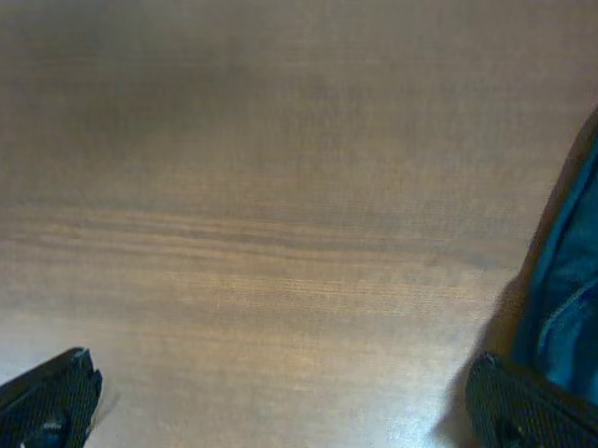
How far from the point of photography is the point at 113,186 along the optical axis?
1.195 ft

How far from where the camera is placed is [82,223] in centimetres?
36.0

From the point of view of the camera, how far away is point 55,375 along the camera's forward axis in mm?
77

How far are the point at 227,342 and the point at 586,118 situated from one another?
35.7 centimetres

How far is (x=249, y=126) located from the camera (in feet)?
1.200

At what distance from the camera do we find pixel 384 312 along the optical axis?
0.333 metres

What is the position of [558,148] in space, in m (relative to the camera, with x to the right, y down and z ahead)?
(0.218, -0.063, 0.346)

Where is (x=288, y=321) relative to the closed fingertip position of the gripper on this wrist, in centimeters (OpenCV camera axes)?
(-0.5, 4.6, 24.1)

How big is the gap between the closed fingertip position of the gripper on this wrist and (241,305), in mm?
252

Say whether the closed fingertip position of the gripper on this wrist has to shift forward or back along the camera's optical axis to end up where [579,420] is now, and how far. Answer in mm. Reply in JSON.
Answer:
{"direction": "back", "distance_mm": 31}

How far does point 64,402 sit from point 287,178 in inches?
11.34

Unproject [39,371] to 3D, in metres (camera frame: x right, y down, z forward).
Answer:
(-0.050, 0.028, 0.075)

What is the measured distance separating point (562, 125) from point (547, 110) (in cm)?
1.8

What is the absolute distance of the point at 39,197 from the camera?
1.203ft

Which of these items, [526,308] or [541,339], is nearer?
[541,339]

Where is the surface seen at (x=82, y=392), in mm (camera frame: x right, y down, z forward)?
(-49, 38, 89)

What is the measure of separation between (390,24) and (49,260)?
0.380m

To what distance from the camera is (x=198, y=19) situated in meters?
0.387

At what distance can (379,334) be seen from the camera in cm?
33.0

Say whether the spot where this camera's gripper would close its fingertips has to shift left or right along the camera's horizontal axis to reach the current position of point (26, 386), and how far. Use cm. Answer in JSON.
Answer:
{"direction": "left", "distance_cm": 4.5}

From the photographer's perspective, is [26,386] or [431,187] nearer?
[26,386]

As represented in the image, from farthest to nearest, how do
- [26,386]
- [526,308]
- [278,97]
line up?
[278,97] → [526,308] → [26,386]

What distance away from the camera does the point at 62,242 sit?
35.8cm

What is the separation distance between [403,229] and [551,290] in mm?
117

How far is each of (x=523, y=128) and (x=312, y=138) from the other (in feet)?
0.592

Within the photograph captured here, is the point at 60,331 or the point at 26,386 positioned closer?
the point at 26,386

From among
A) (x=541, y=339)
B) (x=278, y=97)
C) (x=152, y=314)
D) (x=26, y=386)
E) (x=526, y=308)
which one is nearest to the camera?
(x=26, y=386)
